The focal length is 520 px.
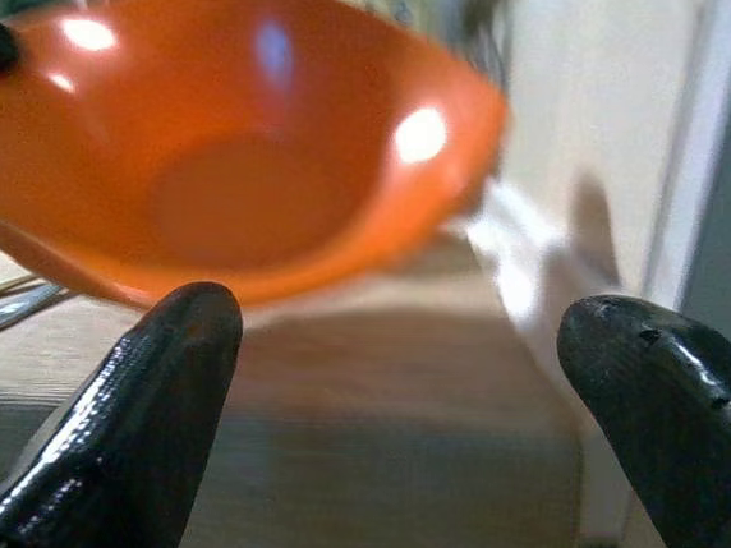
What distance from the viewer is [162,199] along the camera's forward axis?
0.714 feet

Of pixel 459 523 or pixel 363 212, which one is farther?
pixel 363 212

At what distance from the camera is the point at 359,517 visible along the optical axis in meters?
0.164

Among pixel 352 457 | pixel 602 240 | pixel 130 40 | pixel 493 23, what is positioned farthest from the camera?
pixel 493 23

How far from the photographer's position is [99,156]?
0.683ft

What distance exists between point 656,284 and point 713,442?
0.291ft

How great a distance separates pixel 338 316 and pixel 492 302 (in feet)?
0.270

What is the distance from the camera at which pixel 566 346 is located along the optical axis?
0.102 metres

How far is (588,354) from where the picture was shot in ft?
0.308

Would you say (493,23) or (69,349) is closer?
(69,349)

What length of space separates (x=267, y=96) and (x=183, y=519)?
20.6cm

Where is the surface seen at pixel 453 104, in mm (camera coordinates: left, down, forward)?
(-36, -70, 211)

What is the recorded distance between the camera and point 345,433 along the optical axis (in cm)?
15.5

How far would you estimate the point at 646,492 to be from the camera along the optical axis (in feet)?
0.259

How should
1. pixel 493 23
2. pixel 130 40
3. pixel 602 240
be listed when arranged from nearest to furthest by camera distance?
1. pixel 602 240
2. pixel 130 40
3. pixel 493 23

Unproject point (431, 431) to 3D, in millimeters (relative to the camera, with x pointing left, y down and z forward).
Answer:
(-20, 47, 153)

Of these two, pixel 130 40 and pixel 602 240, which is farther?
pixel 130 40

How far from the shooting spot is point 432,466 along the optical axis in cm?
15.4

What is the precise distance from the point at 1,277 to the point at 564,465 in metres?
0.293

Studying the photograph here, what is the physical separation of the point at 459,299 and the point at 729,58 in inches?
6.38

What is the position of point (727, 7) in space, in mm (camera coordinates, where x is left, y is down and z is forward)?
(-84, -62, 120)

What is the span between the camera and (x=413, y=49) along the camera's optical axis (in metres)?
0.225
